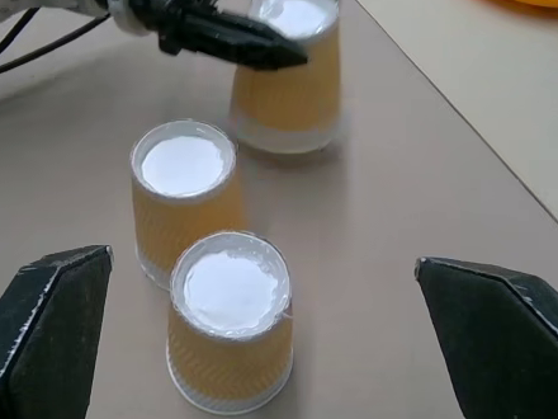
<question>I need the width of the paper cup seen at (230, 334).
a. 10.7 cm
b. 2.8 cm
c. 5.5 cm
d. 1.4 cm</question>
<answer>c.</answer>
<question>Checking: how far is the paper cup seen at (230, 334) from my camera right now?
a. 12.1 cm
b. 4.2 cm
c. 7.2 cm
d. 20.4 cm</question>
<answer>d.</answer>
